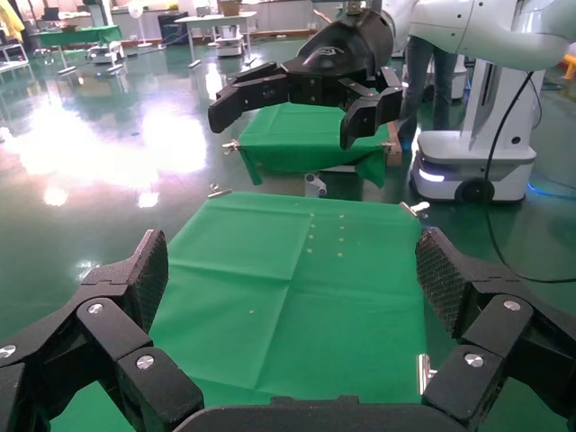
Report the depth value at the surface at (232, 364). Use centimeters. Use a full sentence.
The surface at (232, 364) has a depth from the camera of 64.9 cm.
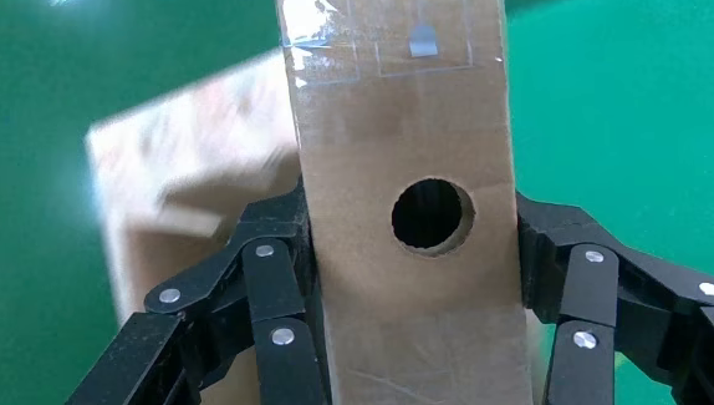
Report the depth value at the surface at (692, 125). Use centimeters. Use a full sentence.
The surface at (692, 125) has a depth from the camera of 54.6 cm.
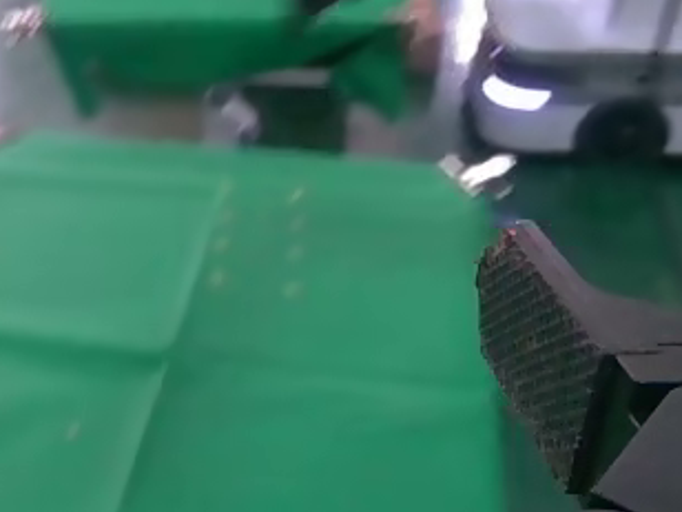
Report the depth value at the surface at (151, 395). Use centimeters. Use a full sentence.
The surface at (151, 395) has a depth from the camera of 78.4 cm.
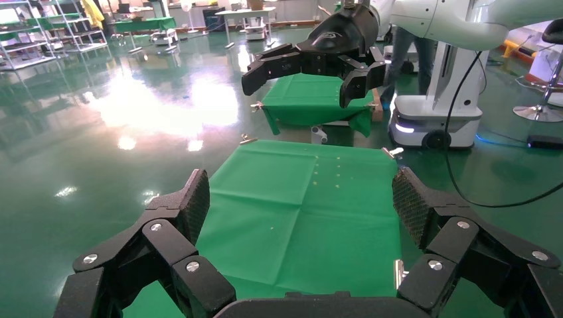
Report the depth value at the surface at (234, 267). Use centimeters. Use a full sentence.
The surface at (234, 267) has a depth from the camera of 65.2 cm.
